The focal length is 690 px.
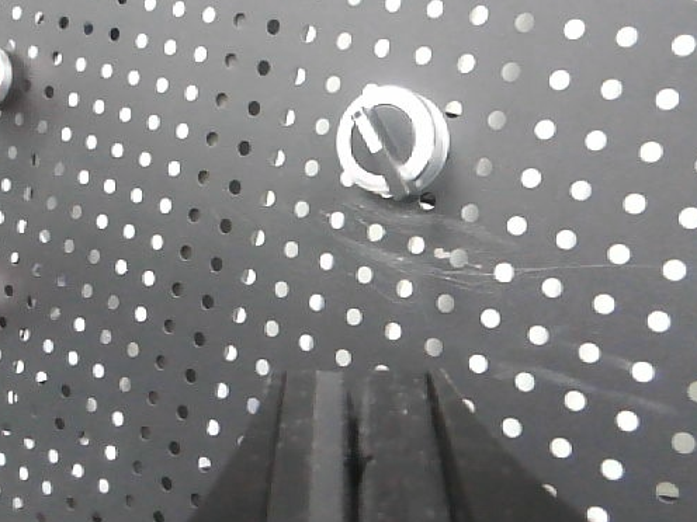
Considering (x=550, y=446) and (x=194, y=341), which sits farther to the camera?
(x=194, y=341)

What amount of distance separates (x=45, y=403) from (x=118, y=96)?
140mm

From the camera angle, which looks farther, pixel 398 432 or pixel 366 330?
pixel 366 330

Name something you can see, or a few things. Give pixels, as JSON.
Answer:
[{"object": "silver knob", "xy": [391, 141]}]

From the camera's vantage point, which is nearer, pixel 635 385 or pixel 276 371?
pixel 635 385

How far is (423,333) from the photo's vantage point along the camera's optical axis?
0.233 meters

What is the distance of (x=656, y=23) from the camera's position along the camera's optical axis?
0.648 ft

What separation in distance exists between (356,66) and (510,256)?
8.5 cm

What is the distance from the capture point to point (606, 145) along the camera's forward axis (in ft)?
0.671

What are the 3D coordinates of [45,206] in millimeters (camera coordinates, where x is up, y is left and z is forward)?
(24, 134, 312)

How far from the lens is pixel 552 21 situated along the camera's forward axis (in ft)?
0.690

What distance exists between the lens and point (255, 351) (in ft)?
0.864

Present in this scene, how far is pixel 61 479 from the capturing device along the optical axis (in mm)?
313

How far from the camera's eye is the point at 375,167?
0.223 metres

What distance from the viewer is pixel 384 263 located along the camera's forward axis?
239mm

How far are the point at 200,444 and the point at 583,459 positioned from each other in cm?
14.4

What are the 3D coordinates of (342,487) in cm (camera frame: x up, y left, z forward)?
(-2.7, 0.1, 8.5)
